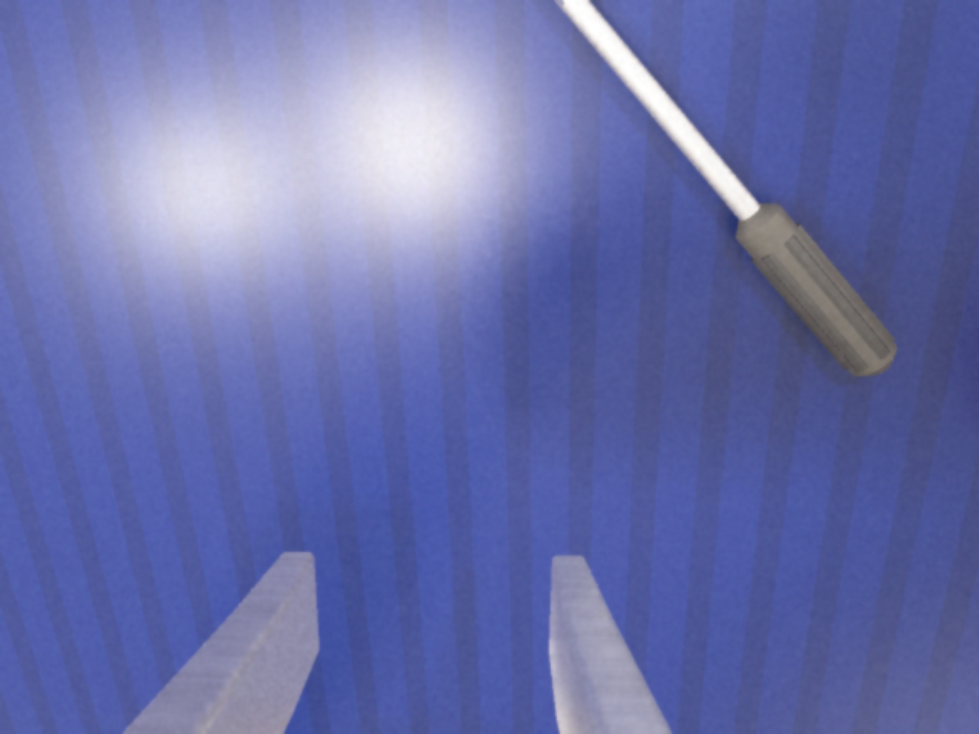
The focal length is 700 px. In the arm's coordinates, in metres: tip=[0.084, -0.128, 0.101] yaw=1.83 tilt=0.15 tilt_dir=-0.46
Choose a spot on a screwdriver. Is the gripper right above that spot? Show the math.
Screwdriver: at (756, 219)
Spot straight below the gripper: (498, 380)
Gap right in the picture ≈ 0.065 m
Gap up in the picture ≈ 0.051 m
Picture right, in the arm's axes = (cos(yaw), sin(yaw)) = (cos(1.83), sin(1.83)) = (-0.256, 0.967)
Picture up, in the arm's axes = (-sin(yaw), cos(yaw)) = (-0.967, -0.256)
Move = gap right × picture right + gap up × picture up = 0.065 × (-0.256, 0.967) + 0.051 × (-0.967, -0.256) = (-0.066, 0.050) m
Target = tip + move = (0.084, -0.128) + (-0.066, 0.050) = (0.018, -0.078) m
Distance to move = √((-0.066)² + 0.050²) = 0.083 m
Lined up (within 0.02 m)? 0.083 ≥ 0.02, so no
